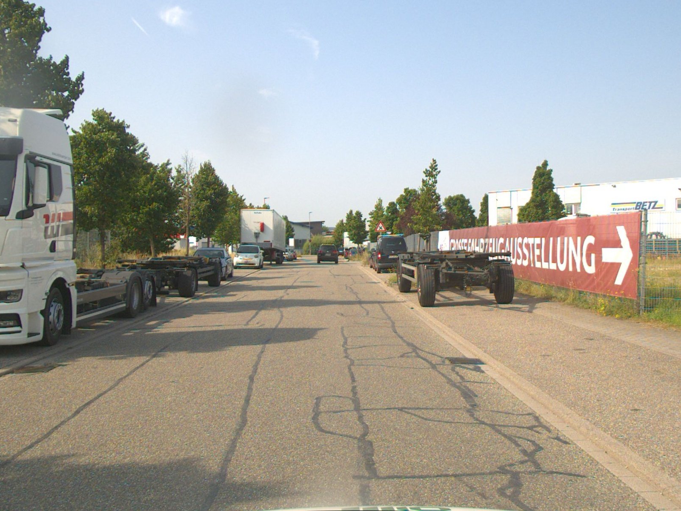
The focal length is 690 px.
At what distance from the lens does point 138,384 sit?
8220 mm

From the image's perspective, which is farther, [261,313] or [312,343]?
[261,313]

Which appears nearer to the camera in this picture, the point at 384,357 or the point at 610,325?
the point at 384,357

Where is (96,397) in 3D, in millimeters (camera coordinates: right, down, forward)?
(-2678, 1488, 7645)

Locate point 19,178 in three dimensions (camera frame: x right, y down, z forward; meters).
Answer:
(-4.74, -1.09, 10.30)

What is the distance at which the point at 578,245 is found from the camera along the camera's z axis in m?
16.7

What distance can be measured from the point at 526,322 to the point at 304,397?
23.6 ft

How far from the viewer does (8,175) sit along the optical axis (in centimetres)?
1043

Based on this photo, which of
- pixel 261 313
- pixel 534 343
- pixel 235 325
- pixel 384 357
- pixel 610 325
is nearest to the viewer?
pixel 384 357

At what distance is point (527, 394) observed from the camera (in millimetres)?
7482

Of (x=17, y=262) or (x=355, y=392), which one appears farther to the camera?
(x=17, y=262)

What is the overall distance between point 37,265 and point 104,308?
10.9 ft

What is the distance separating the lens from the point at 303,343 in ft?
37.1

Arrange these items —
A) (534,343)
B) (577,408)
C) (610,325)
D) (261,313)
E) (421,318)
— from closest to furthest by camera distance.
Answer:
1. (577,408)
2. (534,343)
3. (610,325)
4. (421,318)
5. (261,313)

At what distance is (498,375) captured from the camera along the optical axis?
8.63 metres

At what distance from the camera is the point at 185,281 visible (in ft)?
71.9

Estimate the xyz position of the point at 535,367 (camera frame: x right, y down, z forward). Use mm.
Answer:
(2499, 1371, 8762)

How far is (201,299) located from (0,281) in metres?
12.0

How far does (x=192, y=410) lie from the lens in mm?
6772

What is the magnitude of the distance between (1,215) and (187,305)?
958cm

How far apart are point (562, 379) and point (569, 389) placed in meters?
0.53

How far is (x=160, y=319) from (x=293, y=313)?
10.3ft

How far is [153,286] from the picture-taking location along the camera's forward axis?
17.9 m
